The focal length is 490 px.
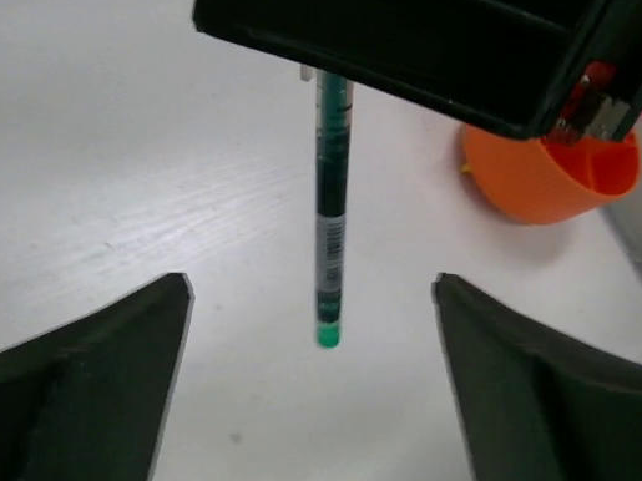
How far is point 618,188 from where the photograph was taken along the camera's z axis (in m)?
0.425

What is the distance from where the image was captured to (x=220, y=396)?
1.027 feet

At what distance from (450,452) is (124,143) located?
32.9 cm

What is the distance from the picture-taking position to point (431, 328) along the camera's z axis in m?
0.398

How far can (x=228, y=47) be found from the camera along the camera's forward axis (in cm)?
40.6

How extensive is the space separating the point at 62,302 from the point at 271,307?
0.131 metres

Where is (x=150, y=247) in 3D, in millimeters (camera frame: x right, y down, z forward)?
(-113, 4, 326)

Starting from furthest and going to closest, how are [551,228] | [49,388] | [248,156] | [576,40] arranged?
[551,228], [248,156], [576,40], [49,388]

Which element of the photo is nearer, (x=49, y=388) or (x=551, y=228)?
(x=49, y=388)

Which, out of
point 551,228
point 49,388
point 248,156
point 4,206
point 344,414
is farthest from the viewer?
point 551,228

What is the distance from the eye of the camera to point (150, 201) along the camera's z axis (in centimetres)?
33.6

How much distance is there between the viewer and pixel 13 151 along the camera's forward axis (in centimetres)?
31.0

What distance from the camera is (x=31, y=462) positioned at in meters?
0.075

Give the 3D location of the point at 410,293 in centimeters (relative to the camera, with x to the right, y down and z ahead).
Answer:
(7.4, 4.3, 40.1)

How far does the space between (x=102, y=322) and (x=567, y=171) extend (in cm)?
41.4

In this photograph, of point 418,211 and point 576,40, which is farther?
point 418,211

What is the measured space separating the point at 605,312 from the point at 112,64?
510mm

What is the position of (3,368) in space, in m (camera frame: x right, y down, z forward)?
(-0.050, 0.020, 0.078)

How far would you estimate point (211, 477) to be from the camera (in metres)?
0.296

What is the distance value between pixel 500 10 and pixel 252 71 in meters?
0.331

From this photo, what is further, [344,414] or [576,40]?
[344,414]

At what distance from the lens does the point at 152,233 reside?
0.330m

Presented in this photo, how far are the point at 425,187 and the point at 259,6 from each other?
1.161ft
